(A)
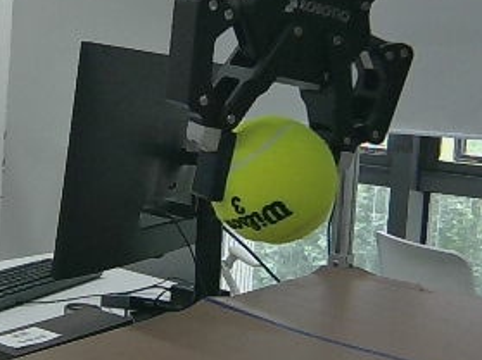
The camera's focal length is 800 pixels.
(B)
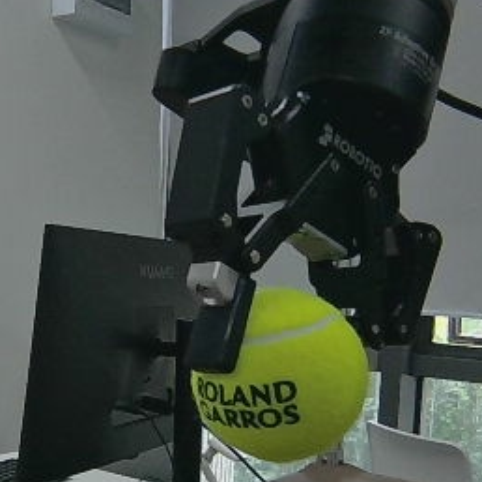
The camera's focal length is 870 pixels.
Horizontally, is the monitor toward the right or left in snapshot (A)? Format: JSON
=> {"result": "left"}
